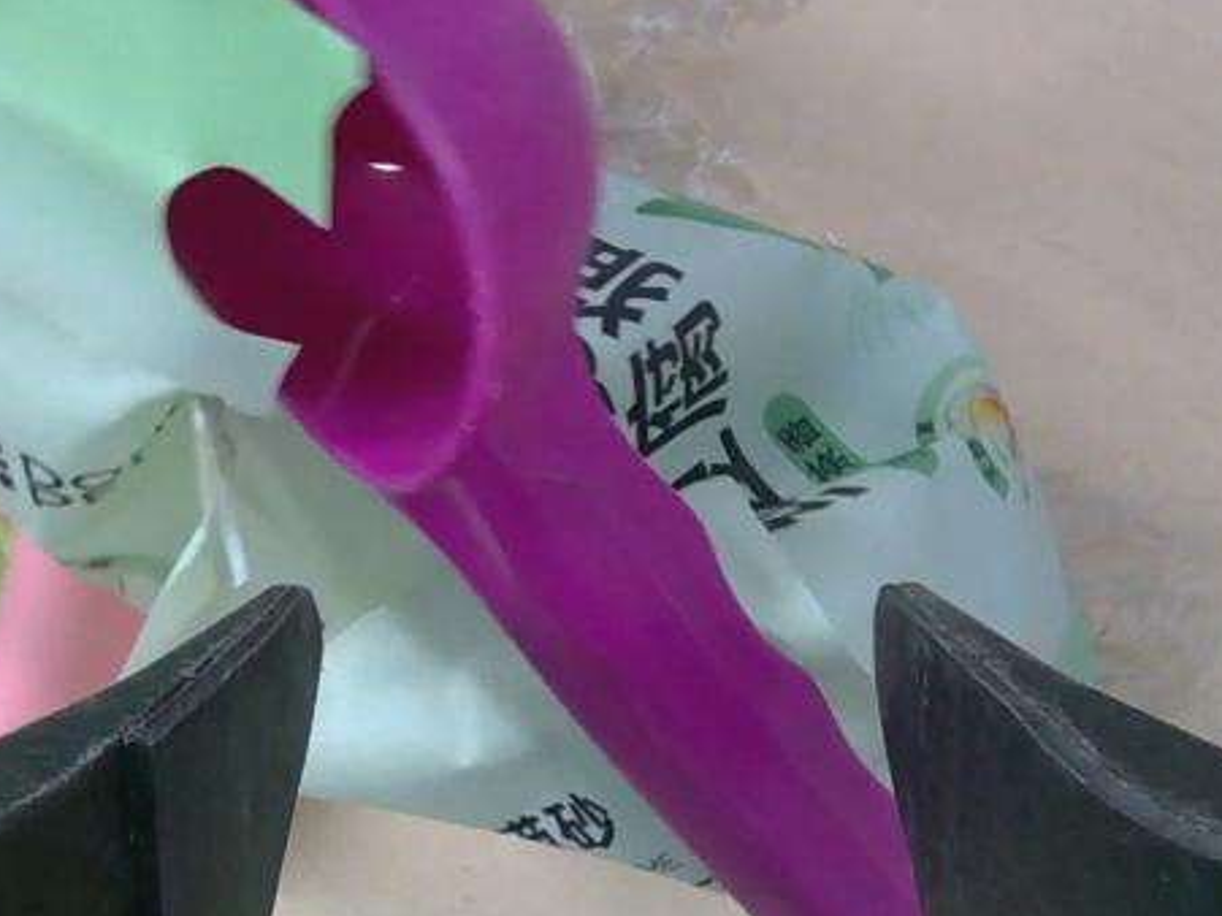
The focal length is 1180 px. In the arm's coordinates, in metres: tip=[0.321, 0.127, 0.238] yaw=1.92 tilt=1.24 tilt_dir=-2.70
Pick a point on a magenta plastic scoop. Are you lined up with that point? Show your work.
Magenta plastic scoop: at (421, 296)
Where the gripper would land, going straight down: (594, 605)
Offset right in the image ≈ -0.012 m
Offset up in the image ≈ 0.030 m
Image right, in the arm's axes = (cos(yaw), sin(yaw)) = (cos(1.92), sin(1.92)) = (-0.342, 0.940)
Image up, in the arm's axes = (-sin(yaw), cos(yaw)) = (-0.940, -0.342)
Move = offset right × image right + offset up × image up = -0.012 × (-0.342, 0.940) + 0.030 × (-0.940, -0.342) = (-0.024, -0.022) m
New position = tip + move = (0.321, 0.127) + (-0.024, -0.022) = (0.297, 0.105) m
Distance to move = √((-0.024)² + (-0.022)²) = 0.033 m
Lined up (within 0.02 m)? 0.033 ≥ 0.02, so no
